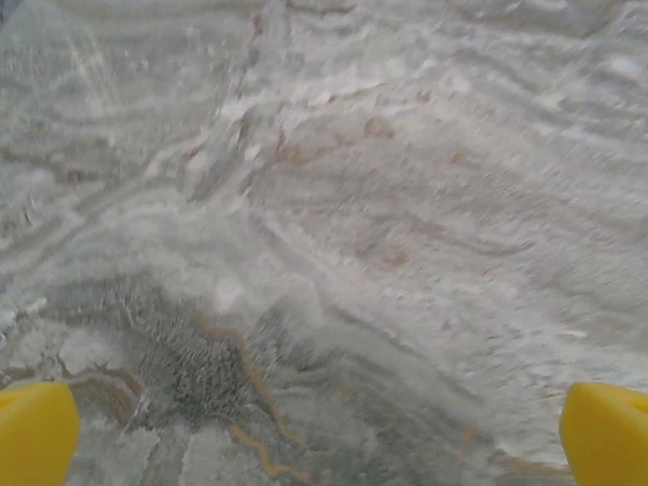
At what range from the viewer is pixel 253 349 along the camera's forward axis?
0.564 ft

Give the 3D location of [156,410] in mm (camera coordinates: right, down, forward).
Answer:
(-55, 55, 160)

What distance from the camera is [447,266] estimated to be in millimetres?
190

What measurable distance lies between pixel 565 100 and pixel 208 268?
0.629 ft

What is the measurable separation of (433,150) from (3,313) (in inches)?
7.52

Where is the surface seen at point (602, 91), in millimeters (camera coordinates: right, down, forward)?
(141, -77, 247)

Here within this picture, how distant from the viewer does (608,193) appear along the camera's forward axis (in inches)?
8.23

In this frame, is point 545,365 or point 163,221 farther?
point 163,221

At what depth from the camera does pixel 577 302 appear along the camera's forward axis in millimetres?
180

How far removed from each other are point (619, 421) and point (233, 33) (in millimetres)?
277

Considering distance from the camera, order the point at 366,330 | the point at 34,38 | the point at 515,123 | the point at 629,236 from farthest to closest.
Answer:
the point at 34,38
the point at 515,123
the point at 629,236
the point at 366,330

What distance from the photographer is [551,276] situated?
186 millimetres

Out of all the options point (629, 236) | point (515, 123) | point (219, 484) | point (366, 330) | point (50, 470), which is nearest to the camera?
point (50, 470)

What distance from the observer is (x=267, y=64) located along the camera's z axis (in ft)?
0.875

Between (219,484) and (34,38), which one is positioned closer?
(219,484)

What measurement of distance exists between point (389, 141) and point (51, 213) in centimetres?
15.5

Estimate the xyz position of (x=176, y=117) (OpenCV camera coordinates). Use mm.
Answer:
(-75, -63, 243)

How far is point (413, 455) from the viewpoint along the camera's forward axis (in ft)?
0.497

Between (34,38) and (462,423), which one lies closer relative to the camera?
(462,423)

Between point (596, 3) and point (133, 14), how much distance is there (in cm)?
28.7

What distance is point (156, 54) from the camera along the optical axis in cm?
27.6

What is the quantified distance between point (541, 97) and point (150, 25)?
9.08 inches

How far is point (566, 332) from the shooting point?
17.3cm
